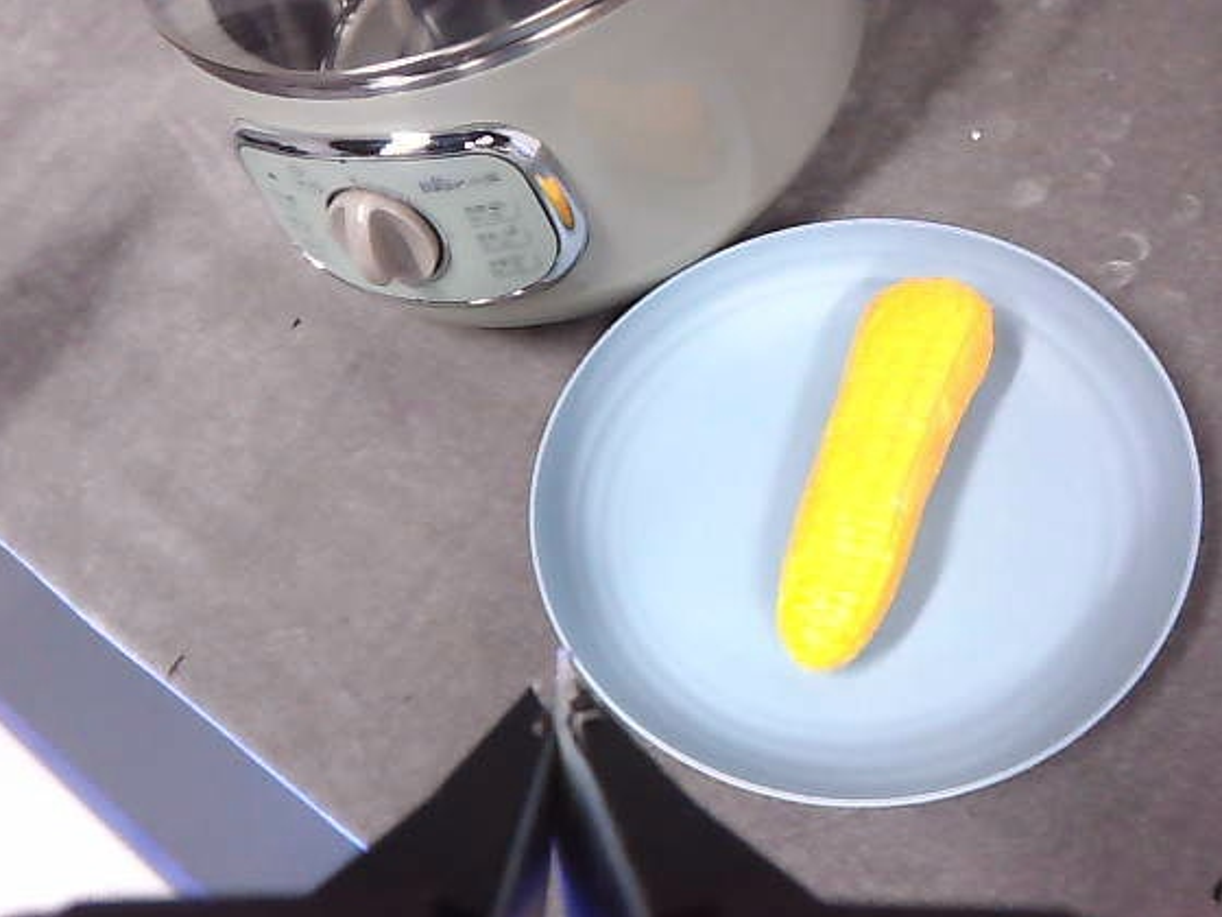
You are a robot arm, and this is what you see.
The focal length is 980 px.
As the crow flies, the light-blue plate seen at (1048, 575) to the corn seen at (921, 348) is 7.8 cm.
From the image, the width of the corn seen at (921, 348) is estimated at 3.3 cm.
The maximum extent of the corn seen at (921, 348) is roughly 12.8 cm.
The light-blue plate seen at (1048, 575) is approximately 19.8 cm in width.
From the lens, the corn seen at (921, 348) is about 30.0 cm away.
